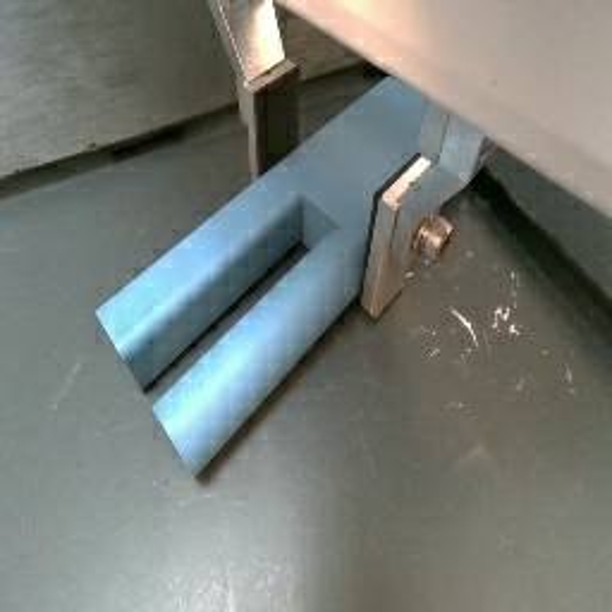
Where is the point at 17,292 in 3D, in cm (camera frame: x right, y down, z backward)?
(-11.3, -0.5, -14.9)

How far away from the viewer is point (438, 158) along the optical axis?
0.11 meters

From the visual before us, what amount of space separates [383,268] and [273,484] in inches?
2.41

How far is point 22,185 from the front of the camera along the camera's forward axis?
0.18 m

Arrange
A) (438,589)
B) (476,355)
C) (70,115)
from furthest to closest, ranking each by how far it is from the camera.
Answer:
1. (70,115)
2. (476,355)
3. (438,589)

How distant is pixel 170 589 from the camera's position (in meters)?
0.10

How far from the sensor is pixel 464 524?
0.10 meters

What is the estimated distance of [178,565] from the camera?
10.1cm

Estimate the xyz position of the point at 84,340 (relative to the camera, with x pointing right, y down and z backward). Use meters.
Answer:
(-0.079, 0.009, -0.137)

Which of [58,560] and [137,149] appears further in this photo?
[137,149]

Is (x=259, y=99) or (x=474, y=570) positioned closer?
(x=474, y=570)

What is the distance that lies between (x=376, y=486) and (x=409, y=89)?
0.14 m

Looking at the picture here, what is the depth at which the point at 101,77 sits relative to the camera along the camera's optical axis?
0.18 m

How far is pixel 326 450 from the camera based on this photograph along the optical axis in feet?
0.38

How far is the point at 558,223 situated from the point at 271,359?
11.4 cm

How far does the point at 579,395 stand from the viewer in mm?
122

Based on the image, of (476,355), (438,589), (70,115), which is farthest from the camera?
(70,115)

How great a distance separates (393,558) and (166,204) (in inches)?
5.56

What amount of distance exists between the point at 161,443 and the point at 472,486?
0.312ft

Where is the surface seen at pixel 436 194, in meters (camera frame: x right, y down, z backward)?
(0.041, -0.025, -0.111)

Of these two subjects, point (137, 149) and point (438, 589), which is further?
point (137, 149)

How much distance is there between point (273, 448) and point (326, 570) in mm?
30

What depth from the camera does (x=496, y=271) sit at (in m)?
0.15
